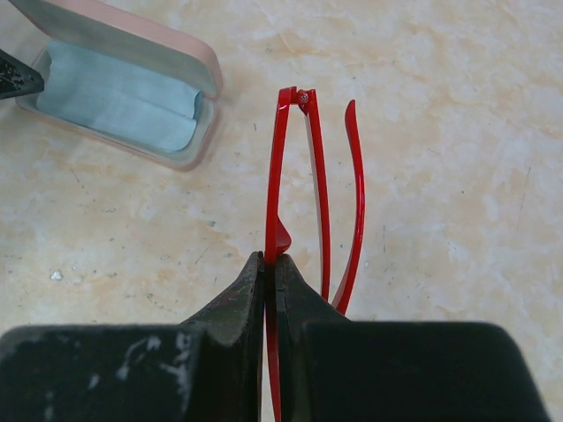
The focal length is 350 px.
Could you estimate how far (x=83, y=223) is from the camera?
0.285 metres

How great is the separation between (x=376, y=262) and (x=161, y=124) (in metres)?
0.224

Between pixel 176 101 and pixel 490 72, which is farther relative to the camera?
pixel 490 72

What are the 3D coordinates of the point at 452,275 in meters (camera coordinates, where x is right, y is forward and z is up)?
(0.150, 0.302, -0.057)

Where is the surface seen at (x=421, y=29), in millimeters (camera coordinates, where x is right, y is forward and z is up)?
(145, 358, 189)

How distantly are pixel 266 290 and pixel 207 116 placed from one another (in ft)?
0.762

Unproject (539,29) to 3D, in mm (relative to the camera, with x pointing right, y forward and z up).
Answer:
(278, 371, 196)

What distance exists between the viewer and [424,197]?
0.317 metres

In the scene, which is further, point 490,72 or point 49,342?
point 490,72

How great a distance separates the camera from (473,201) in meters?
0.320

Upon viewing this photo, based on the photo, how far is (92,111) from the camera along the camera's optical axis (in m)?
0.306

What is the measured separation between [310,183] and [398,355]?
0.281 m

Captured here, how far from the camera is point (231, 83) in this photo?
0.325 meters

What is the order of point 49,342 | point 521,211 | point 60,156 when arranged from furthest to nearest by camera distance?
point 521,211 → point 60,156 → point 49,342

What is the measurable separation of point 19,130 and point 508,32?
1.607ft

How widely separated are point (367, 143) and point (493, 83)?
15.5 cm

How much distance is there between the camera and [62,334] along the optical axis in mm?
33

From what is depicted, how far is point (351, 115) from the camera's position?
0.325m

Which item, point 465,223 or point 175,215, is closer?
point 175,215

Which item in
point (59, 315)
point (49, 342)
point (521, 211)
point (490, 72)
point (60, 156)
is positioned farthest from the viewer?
point (490, 72)

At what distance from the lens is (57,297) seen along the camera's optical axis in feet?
0.889

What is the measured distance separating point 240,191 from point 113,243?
11.4 cm

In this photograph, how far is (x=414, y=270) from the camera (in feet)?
0.986
